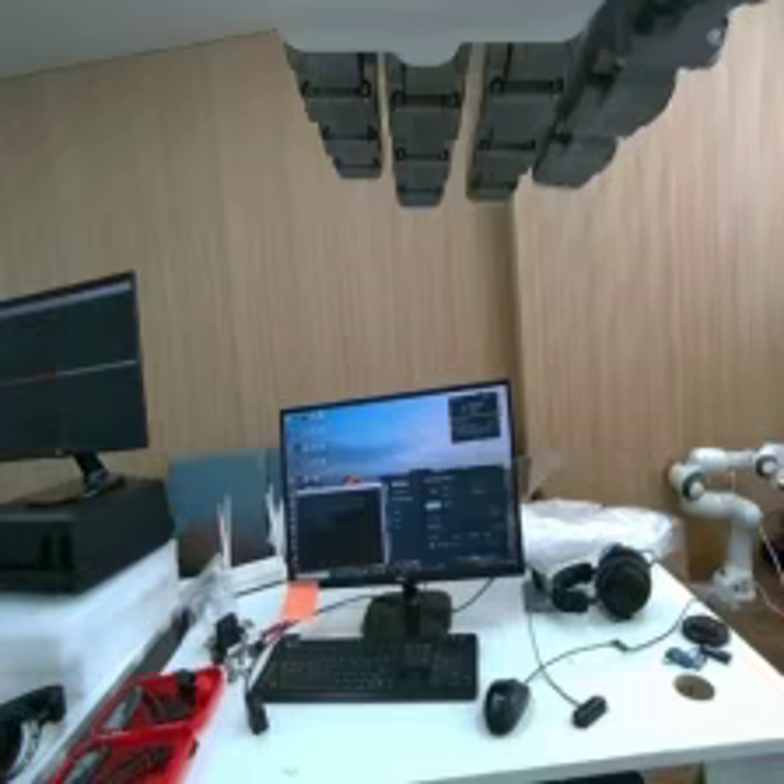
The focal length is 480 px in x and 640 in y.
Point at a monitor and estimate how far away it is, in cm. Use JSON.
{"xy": [421, 484], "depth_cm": 108.5}
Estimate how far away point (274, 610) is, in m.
1.236
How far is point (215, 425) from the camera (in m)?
2.843
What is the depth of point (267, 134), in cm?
271.7
